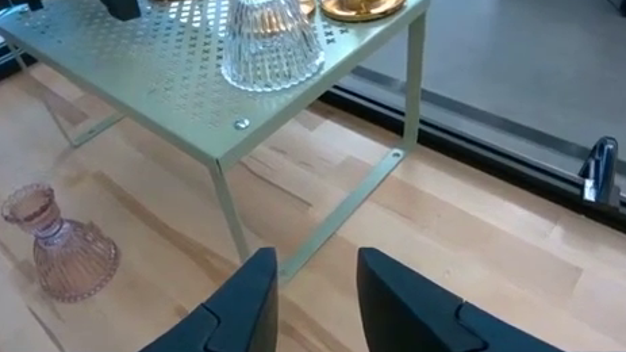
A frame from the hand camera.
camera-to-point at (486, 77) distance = 196.4 cm
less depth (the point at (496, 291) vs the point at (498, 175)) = the point at (496, 291)
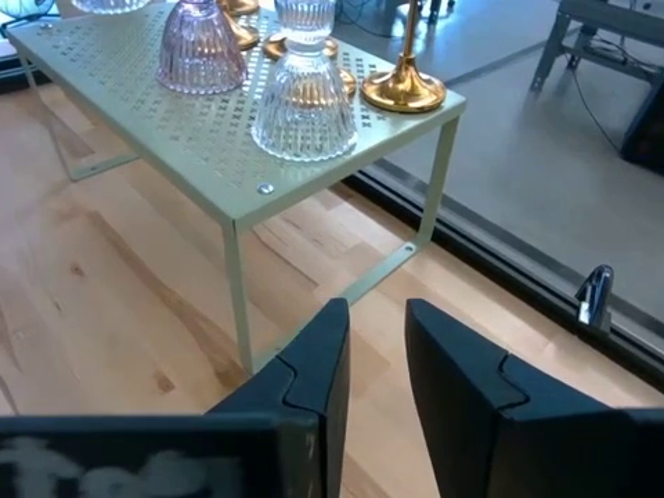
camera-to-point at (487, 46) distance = 319.8 cm
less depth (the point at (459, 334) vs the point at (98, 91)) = the point at (459, 334)
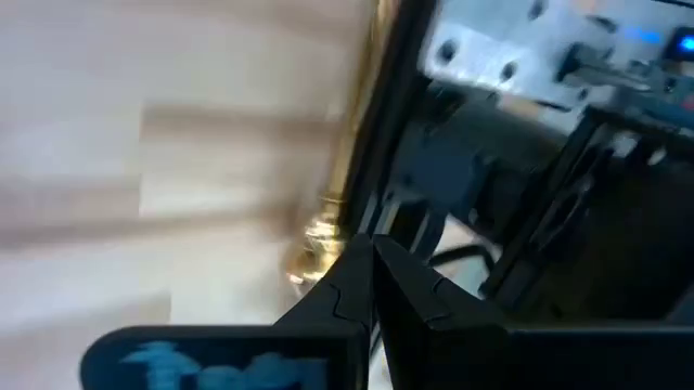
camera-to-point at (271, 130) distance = 14.3 cm
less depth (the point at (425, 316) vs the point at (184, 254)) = the point at (425, 316)
